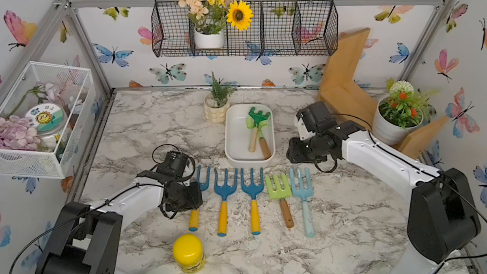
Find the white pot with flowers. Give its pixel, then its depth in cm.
(209, 15), 88.0 cm
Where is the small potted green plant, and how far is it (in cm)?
(216, 103), 112.2 cm
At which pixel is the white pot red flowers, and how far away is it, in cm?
(403, 108), 83.7 cm
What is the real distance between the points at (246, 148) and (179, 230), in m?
0.339
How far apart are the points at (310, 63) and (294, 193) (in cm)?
51.8
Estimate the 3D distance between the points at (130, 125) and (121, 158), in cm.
14.2
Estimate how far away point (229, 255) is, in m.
0.838
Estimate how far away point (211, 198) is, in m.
0.947
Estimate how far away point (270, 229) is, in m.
0.886
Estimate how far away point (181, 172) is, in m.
0.769
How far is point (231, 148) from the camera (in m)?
1.046
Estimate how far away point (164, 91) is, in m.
1.232
